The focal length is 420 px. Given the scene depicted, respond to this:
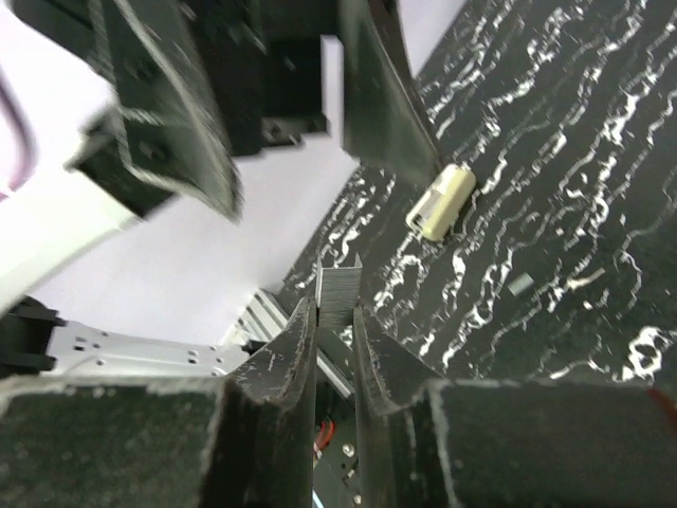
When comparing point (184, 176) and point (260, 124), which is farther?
point (260, 124)

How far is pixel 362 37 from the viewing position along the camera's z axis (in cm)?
16.9

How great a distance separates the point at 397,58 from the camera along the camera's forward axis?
161 millimetres

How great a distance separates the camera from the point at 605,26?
20.69 inches

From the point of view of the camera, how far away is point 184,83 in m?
0.125

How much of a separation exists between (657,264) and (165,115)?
16.55 inches

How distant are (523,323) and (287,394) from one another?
0.420 meters

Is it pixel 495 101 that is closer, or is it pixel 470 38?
pixel 495 101

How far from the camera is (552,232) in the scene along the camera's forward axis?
456 mm

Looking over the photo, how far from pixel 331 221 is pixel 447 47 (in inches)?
14.85

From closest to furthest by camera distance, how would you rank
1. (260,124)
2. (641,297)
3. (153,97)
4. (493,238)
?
(153,97), (260,124), (641,297), (493,238)

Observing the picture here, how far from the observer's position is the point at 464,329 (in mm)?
479

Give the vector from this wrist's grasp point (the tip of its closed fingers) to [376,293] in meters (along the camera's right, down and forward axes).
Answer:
(0.050, 0.031, 0.451)

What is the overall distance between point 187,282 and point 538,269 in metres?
0.574

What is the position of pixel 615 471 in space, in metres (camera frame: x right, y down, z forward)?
(0.020, 0.016, 0.030)

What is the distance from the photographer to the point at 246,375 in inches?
3.23

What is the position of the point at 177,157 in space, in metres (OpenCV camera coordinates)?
(-0.063, -0.039, 0.157)

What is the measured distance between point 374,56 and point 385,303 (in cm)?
44.2

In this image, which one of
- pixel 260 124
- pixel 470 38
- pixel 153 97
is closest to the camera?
pixel 153 97

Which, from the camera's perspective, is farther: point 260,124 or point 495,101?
point 495,101

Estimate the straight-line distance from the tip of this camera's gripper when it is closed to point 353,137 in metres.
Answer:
0.087

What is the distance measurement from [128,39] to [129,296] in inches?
25.11

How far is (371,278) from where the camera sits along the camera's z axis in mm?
624

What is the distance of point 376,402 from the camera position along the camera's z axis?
6.3 centimetres

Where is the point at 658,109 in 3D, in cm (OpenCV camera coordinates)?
(33.4, -15.7, 43.3)

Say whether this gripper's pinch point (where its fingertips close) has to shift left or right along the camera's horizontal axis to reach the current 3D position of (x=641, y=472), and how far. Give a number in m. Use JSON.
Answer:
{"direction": "right", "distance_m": 0.024}

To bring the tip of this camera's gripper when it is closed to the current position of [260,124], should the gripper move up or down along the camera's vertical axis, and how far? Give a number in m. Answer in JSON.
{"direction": "up", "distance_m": 0.081}
